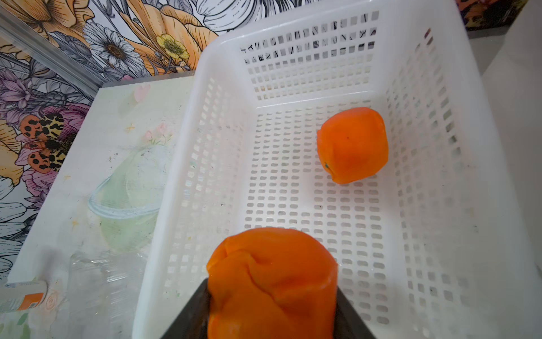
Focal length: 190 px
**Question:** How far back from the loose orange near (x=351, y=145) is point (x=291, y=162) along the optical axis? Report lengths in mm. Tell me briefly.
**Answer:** Close to 86 millimeters.

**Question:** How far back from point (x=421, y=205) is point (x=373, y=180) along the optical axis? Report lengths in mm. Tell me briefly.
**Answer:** Close to 54 millimeters.

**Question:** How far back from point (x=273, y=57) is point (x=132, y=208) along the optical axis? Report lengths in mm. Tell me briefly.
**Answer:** Close to 100 millimeters.

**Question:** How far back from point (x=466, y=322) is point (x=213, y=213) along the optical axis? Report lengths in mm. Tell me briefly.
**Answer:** Close to 106 millimeters.

